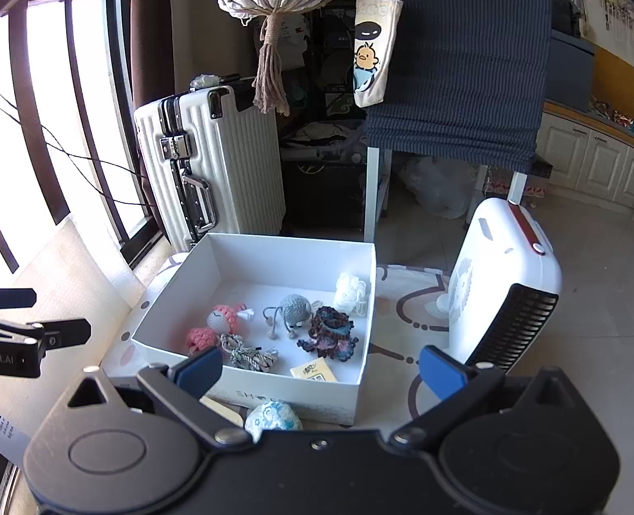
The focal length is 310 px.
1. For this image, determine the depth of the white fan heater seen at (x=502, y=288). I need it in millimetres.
293 millimetres, roughly.
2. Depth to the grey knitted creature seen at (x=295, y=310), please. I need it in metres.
Looks like 0.477 metres.
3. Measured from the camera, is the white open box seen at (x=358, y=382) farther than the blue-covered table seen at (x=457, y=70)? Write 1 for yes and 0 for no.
0
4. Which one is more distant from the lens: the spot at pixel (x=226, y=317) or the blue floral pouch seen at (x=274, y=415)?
It would be the spot at pixel (x=226, y=317).
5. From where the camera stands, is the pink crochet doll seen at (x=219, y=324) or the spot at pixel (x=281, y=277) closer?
The pink crochet doll seen at (x=219, y=324) is the nearer one.
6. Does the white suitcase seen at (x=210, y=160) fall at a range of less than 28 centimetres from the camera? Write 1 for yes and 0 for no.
0
